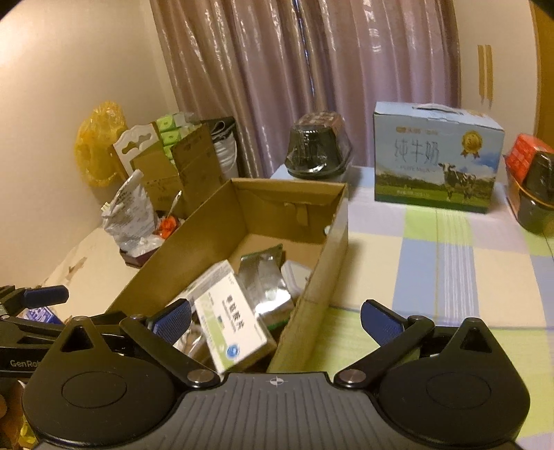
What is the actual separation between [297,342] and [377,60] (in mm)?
1418

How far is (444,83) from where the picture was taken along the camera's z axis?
93.9 cm

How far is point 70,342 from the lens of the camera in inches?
2.33

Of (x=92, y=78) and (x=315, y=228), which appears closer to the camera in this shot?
(x=315, y=228)

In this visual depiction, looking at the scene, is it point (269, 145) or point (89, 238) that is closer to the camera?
point (89, 238)

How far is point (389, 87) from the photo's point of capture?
1.11m

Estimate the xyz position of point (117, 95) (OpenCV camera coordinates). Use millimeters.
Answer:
(-1033, -944, 1261)

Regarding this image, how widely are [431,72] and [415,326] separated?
144.4 centimetres

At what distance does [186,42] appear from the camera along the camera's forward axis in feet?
4.26

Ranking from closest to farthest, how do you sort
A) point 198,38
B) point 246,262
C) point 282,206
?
point 246,262 < point 282,206 < point 198,38

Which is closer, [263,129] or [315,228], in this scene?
[315,228]

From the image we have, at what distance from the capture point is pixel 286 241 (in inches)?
19.39

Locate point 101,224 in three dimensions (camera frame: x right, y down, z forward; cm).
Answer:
(-110.7, -9.9, 136.8)

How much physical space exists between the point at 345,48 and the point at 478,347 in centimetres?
148.8

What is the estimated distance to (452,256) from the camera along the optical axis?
38.1 cm

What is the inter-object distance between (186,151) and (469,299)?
1177 mm

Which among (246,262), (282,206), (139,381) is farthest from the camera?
(282,206)

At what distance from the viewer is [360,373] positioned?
0.189 feet

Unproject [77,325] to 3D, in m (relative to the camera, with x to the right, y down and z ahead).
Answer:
(-0.068, 0.029, 0.066)

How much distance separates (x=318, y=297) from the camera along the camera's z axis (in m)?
0.29

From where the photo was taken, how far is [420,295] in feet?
1.13

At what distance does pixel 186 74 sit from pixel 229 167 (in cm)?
82.0

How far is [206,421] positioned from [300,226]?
0.42 m
